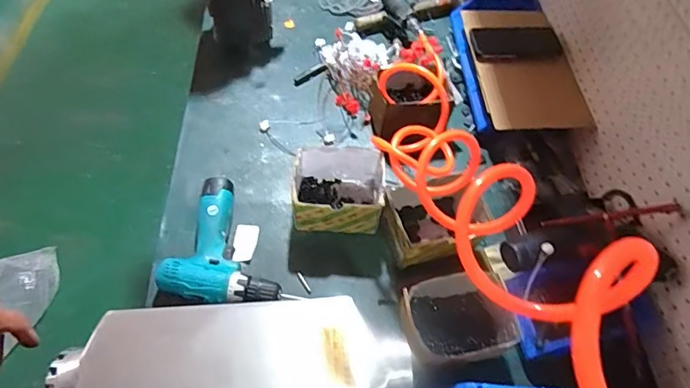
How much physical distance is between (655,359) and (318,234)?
1.721 feet

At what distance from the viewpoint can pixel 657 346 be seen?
2.175ft

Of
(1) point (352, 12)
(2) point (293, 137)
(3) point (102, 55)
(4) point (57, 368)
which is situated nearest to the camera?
(4) point (57, 368)

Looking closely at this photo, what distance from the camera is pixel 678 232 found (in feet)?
2.077

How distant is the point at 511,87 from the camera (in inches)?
35.49

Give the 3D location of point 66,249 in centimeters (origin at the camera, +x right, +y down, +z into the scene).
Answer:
(-90.9, 18.2, 149.8)

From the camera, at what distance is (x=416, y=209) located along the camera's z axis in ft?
2.605

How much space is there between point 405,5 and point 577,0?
332 mm

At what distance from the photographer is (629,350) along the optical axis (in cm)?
62.6

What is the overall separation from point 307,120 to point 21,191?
1.293m

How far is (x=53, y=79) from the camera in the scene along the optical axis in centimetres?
192.2

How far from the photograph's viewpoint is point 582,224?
2.194 feet

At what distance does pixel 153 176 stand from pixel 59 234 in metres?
0.347

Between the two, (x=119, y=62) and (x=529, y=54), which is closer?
(x=529, y=54)

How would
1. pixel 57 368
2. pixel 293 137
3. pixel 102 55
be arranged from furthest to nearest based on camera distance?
pixel 102 55 → pixel 293 137 → pixel 57 368

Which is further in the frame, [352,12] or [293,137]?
[352,12]

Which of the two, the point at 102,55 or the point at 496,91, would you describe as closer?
the point at 496,91

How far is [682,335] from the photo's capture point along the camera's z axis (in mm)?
621

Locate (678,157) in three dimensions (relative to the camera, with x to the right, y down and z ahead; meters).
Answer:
(0.450, -0.049, 0.631)

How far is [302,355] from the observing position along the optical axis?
1.565 feet

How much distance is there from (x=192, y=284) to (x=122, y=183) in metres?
1.079

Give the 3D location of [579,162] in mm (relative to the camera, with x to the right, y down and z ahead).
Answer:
(429, -57, 853)

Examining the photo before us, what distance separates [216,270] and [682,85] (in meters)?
0.697
